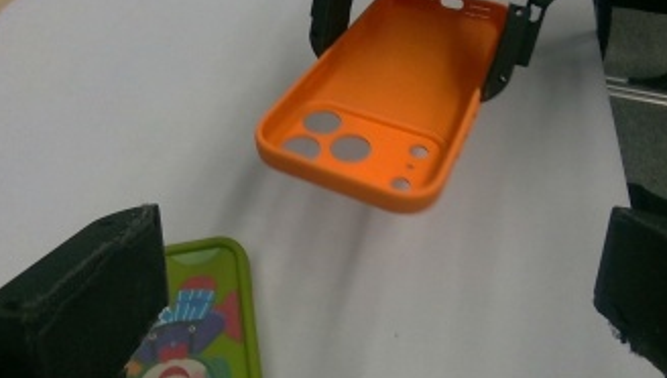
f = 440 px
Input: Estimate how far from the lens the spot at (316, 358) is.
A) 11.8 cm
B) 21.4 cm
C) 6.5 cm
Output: B) 21.4 cm
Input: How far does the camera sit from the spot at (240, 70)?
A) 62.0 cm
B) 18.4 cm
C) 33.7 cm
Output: C) 33.7 cm
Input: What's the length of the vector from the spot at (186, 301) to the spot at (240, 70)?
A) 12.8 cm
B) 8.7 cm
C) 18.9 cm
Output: C) 18.9 cm
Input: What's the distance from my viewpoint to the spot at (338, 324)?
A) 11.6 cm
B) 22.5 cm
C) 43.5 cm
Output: B) 22.5 cm
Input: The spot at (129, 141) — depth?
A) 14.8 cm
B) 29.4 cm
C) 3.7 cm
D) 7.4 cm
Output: B) 29.4 cm
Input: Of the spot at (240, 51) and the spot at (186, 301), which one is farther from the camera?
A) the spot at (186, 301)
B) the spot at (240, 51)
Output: B) the spot at (240, 51)
